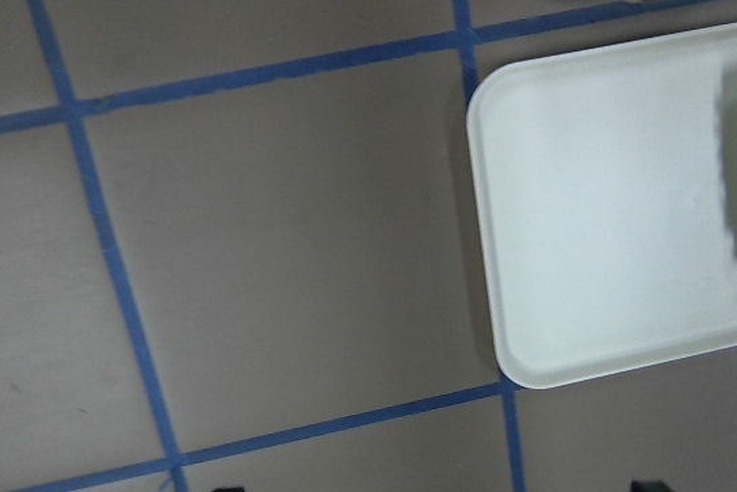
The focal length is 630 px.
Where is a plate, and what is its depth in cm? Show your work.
Pixel: (608, 149)
Edges: (632, 42), (688, 354)
Size in the image = sqrt((688 - 632)**2 + (354 - 42)**2) = 317 px
Actual size ~ 22.6 cm
Distance from the camera = focal length * actual size / size in the image = 630 * 22.6 / 317 = 44.9 cm
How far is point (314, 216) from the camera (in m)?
0.402
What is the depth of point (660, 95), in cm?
40.8
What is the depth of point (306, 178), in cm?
39.5
